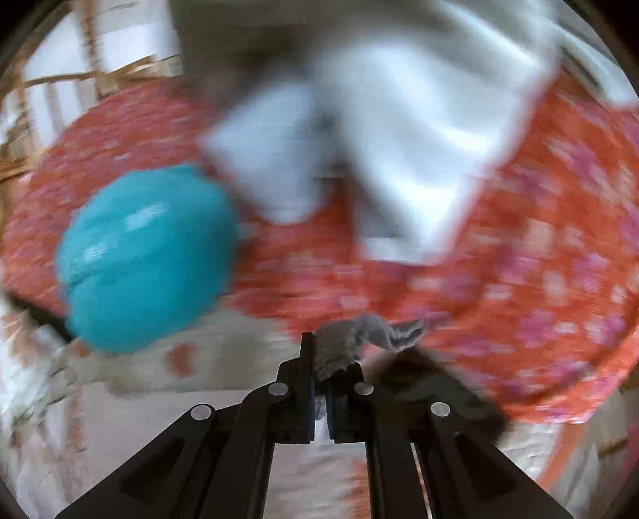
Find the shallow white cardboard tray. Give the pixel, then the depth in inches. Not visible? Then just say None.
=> None
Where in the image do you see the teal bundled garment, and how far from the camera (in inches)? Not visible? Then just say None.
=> column 145, row 259, 10.3 inches
